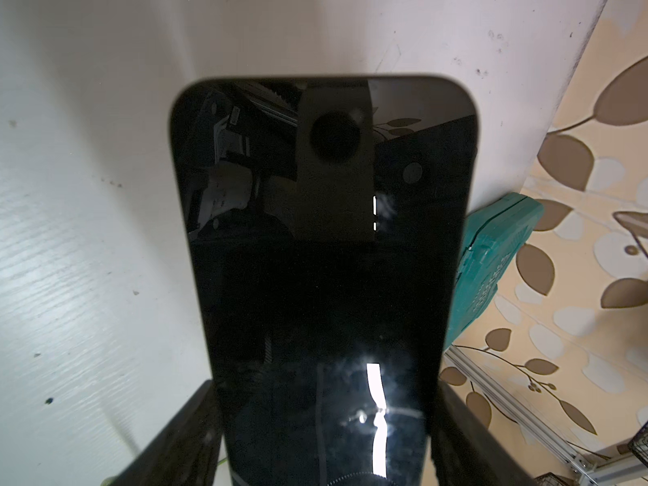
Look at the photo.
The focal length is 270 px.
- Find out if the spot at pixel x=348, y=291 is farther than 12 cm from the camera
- No
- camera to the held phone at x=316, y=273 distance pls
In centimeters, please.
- ~7.4 cm
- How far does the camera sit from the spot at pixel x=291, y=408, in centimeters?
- ~9.0 cm
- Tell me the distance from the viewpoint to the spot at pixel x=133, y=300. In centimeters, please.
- ~13.8 cm
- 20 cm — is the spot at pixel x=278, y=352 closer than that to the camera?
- Yes
